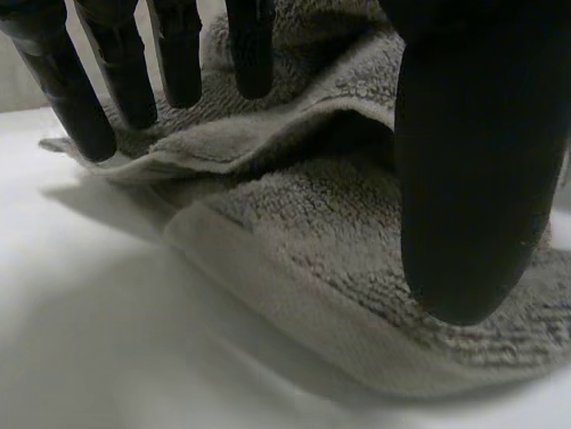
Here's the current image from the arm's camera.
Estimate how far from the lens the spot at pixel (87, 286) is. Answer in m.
0.250 meters

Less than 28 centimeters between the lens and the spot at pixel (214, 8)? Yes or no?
no

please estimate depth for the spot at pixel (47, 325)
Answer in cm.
22.2 centimeters

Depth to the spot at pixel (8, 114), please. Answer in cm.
55.7 centimeters

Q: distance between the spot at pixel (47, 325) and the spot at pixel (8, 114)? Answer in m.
0.448 meters

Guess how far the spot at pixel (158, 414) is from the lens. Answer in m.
0.178 meters

